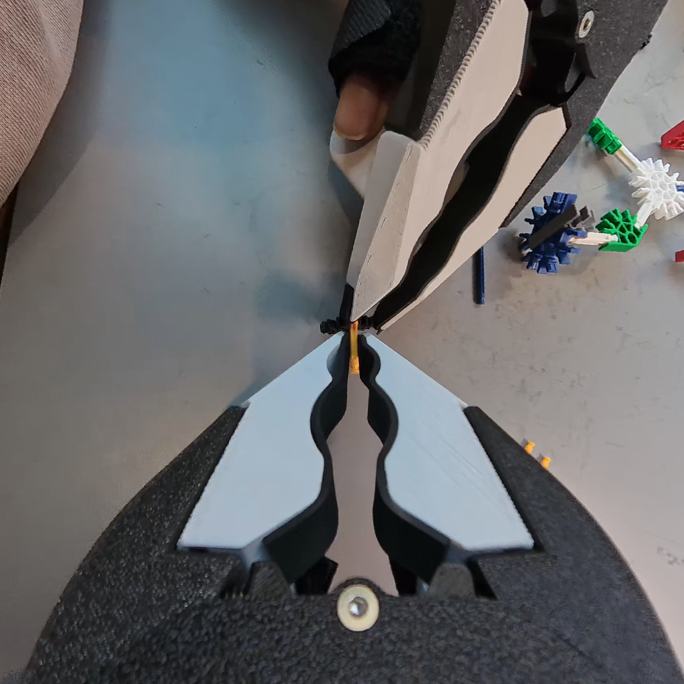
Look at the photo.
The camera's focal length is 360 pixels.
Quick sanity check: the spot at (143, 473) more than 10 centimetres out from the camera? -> Yes
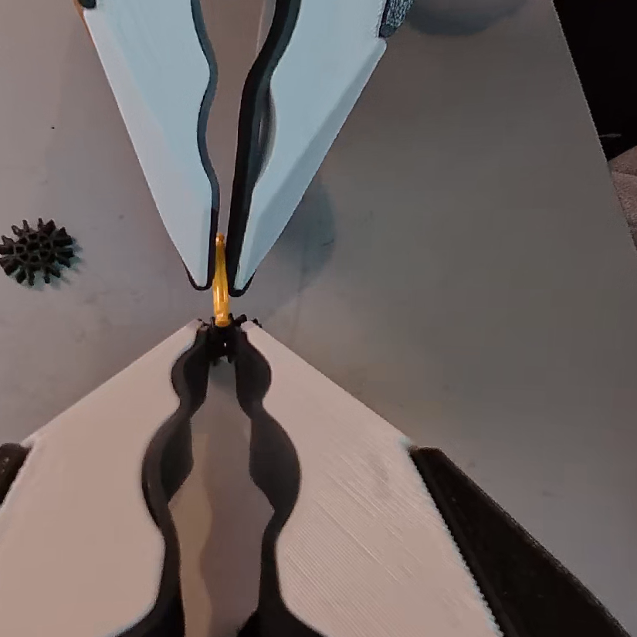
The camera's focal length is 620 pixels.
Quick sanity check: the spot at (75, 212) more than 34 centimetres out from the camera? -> No
